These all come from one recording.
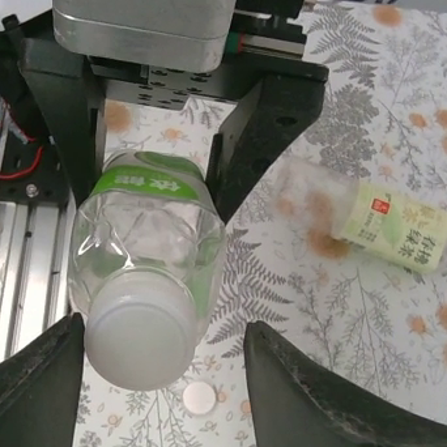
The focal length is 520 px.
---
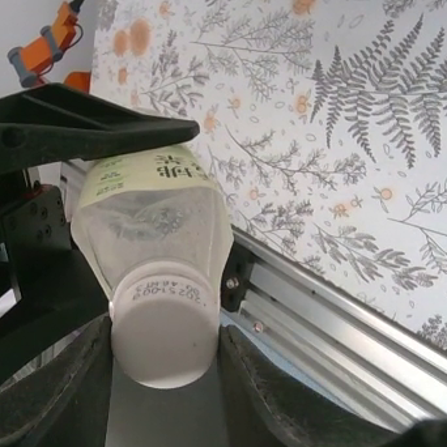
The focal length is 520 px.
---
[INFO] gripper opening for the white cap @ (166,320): 2.8 cm
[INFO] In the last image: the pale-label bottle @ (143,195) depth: 17.6 cm
